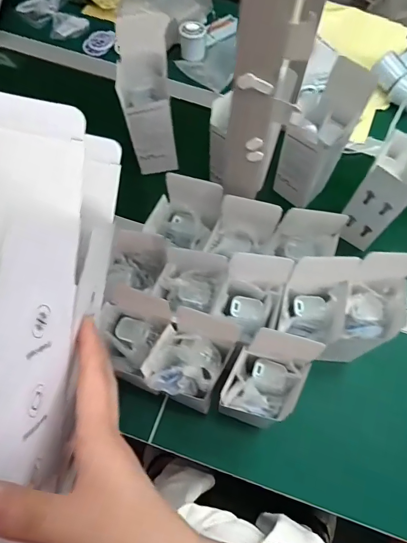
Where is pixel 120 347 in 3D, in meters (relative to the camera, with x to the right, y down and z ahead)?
(-0.099, 0.091, 0.447)

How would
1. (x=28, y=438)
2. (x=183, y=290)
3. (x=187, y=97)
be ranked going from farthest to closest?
1. (x=187, y=97)
2. (x=183, y=290)
3. (x=28, y=438)

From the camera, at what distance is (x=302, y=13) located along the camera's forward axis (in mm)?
570

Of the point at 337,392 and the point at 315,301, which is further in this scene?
the point at 337,392

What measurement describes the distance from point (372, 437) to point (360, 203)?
1.359 ft

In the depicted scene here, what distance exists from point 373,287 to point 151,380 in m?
0.288

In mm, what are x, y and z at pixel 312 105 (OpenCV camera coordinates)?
(165, -250, 577)

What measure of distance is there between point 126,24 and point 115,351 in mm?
467

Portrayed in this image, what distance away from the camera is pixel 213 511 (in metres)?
0.416

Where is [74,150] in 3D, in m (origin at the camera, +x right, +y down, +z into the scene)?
(-0.064, -0.060, 0.193)

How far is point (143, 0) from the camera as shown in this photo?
0.851 meters

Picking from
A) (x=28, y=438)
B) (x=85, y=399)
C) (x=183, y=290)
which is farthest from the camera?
(x=183, y=290)

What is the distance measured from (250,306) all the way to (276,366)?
8.0cm

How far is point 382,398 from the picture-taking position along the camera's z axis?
666 mm

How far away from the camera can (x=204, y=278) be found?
459mm

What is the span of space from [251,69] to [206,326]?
26.7 cm

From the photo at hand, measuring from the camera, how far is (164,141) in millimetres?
683

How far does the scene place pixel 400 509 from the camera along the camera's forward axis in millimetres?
599

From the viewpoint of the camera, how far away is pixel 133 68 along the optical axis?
596 mm

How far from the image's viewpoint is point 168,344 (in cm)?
42.8

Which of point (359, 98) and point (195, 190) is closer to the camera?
point (195, 190)

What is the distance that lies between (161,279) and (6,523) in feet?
1.056

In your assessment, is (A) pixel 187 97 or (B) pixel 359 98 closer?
(B) pixel 359 98
